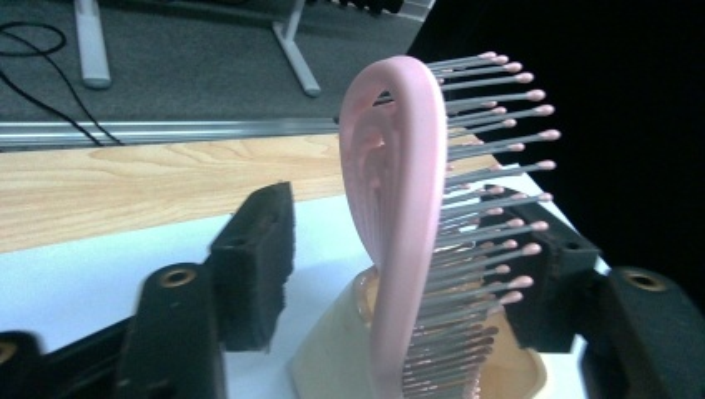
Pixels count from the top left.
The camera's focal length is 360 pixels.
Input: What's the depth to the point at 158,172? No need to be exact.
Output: 30 centimeters, roughly.
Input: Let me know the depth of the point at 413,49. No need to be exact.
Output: The depth is 139 centimeters.
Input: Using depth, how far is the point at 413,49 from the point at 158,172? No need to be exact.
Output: I get 129 centimeters.
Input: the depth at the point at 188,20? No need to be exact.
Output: Roughly 149 centimeters from the viewpoint.
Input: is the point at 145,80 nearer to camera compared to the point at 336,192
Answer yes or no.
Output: No.
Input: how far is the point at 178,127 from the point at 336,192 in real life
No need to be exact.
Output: Close to 95 centimeters.
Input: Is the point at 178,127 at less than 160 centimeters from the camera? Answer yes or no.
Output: Yes.
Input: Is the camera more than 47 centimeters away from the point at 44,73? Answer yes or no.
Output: Yes.
